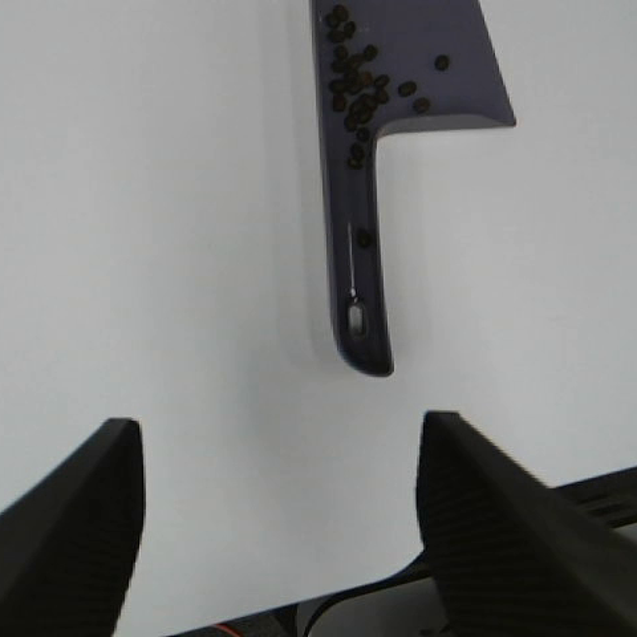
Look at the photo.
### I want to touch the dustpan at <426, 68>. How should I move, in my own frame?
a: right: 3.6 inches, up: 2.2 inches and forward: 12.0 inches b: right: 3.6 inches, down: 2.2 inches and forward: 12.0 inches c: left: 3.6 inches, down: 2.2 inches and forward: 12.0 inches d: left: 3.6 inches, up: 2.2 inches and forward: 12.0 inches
a

